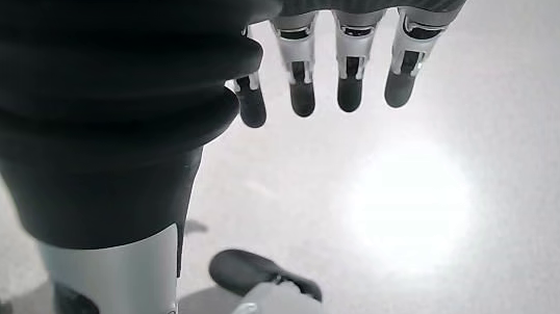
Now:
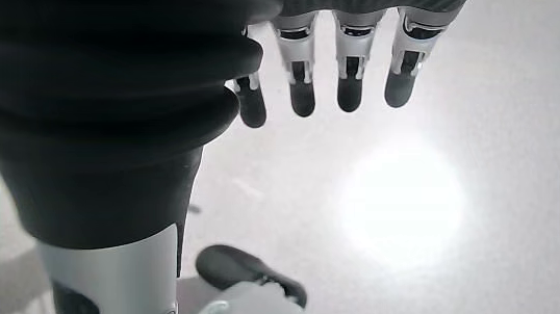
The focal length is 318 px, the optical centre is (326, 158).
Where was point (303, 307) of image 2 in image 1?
[321, 303]
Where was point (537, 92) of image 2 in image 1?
[534, 76]
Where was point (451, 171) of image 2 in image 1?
[455, 160]
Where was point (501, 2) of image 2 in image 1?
out of view
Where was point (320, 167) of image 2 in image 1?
[325, 166]
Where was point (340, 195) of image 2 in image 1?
[347, 192]
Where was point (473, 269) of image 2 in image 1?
[485, 257]
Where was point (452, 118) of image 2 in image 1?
[452, 108]
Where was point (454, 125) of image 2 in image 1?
[454, 115]
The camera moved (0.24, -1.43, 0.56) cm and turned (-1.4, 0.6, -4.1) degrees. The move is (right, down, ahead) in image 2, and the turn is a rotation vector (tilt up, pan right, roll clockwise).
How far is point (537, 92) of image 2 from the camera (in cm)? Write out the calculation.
Match in image 1: (534, 76)
Lens distortion: small
Without the rotation = (534, 76) rotated by (1.4, -0.6, 4.1) degrees = (536, 83)
Disparity in y = 83 - 92 = -9 px, too small to triangulate
Depth by eye: about 51.4 cm
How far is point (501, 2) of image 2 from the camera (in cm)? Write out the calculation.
Match in image 1: out of view, so can't triangulate
Depth by eye: about 52.9 cm
